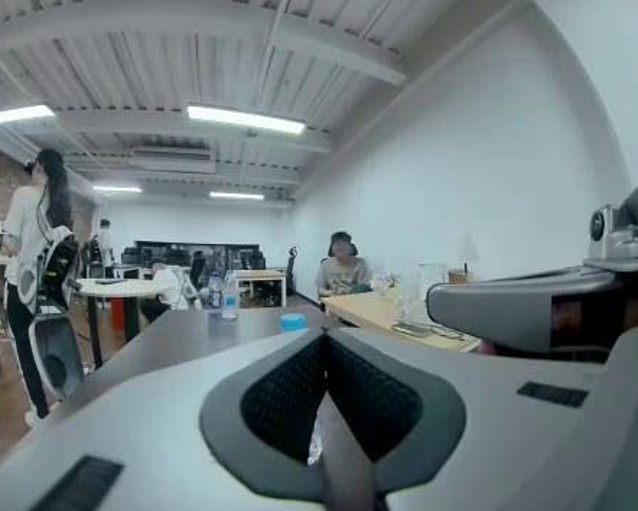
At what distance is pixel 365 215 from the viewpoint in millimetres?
2833

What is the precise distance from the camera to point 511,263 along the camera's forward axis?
1.23 metres

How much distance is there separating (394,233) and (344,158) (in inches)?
63.50

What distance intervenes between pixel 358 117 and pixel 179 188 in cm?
438.0

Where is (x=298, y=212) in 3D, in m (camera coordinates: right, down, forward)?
(-0.542, -1.081, 5.452)

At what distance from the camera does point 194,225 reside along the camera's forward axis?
16.226ft

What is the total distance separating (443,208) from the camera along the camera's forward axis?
5.667 ft

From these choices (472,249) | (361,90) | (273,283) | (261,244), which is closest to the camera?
(472,249)

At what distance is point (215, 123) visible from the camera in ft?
8.51

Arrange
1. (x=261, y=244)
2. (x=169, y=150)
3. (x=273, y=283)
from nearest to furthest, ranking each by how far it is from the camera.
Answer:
(x=169, y=150)
(x=273, y=283)
(x=261, y=244)

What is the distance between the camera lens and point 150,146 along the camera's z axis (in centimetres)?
315.5

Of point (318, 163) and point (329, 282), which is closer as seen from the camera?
point (329, 282)

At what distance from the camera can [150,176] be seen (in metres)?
4.11

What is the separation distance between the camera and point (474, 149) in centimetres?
135.0

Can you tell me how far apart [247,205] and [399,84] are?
4477 millimetres

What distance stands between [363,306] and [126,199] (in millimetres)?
6033

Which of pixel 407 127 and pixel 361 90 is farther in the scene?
pixel 361 90

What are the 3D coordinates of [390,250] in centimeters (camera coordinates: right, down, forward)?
(82.6, -4.6, 245.5)

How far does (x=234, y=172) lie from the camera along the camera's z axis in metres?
4.43

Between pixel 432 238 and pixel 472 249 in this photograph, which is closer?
pixel 472 249

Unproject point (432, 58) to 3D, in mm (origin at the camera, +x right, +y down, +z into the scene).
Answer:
(1036, -1742, 1320)

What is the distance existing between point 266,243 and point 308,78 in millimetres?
4064

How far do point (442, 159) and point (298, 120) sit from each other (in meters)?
1.52
